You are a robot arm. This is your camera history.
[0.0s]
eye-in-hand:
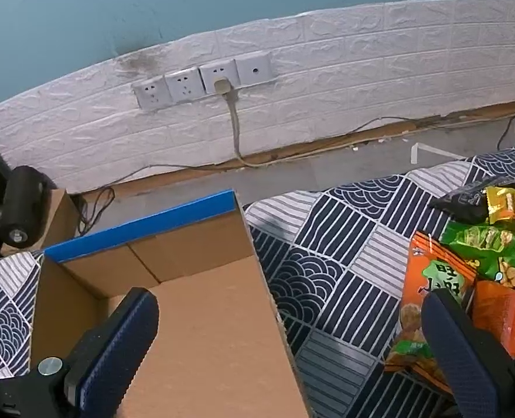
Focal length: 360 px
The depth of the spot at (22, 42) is 65.9 cm.
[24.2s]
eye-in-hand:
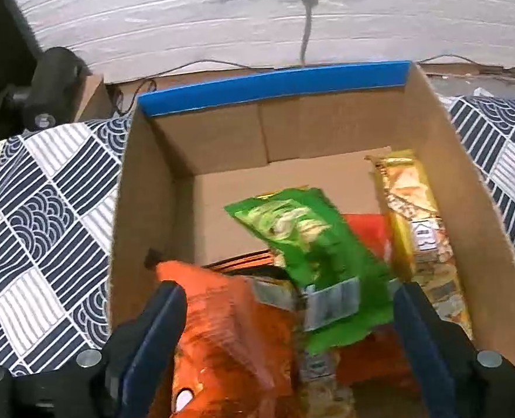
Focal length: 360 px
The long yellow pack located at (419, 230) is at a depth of 24.1 cm.
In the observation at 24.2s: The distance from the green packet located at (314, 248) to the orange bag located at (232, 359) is 8.3 cm.
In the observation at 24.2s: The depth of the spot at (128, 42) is 81.7 cm.
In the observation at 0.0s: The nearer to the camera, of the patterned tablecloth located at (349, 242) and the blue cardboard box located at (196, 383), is the blue cardboard box.
